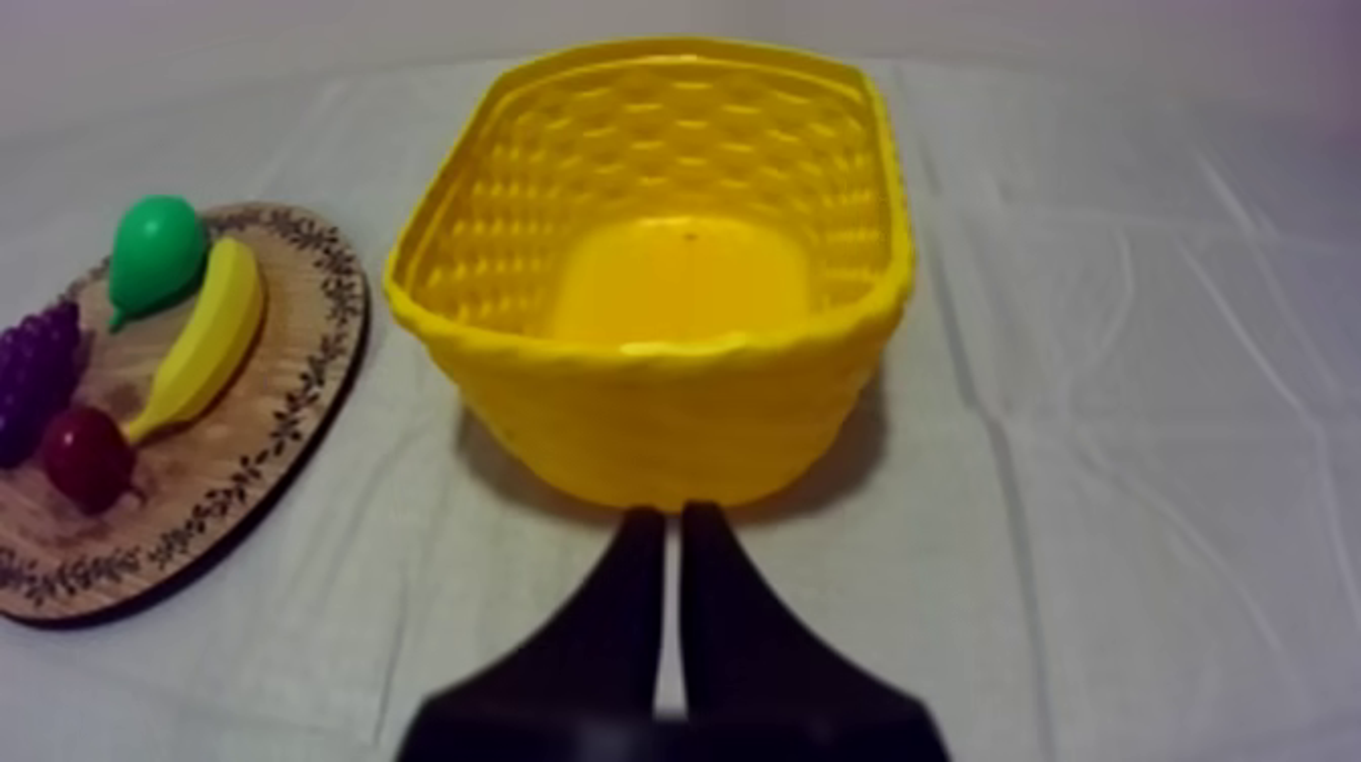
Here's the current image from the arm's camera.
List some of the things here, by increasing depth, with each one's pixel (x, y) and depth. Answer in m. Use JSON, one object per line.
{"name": "red toy fruit", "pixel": [86, 456], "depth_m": 0.290}
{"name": "round wooden board", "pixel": [201, 485], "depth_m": 0.312}
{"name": "yellow toy banana", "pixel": [225, 321], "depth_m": 0.354}
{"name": "green toy fruit", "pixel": [158, 256], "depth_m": 0.382}
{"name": "yellow basket", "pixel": [661, 272], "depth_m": 0.405}

